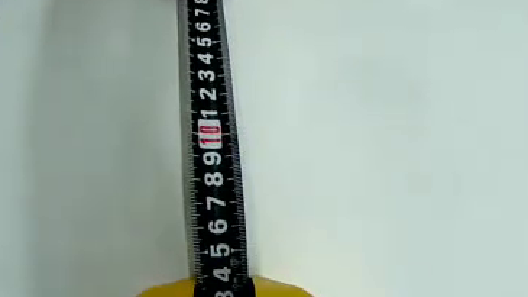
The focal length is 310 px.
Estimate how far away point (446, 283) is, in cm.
11.9
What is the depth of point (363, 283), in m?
0.12
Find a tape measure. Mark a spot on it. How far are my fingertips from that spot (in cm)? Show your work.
Where the fingertips would meet: at (236, 277), depth ~ 12.5 cm
Tape measure: at (214, 199), depth ~ 12.6 cm
Ahead = object depth - fingertip depth = 12.6 - 12.5 = 0.1 cm
Right of the fingertips ~ -0.9 cm
Down from the fingertips ~ -3.6 cm
Distance = sqrt(ahead**2 + right**2 + down**2) = sqrt(0.1**2 + (-0.9)**2 + (-3.6)**2) = 3.7 cm
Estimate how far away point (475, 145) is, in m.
0.14
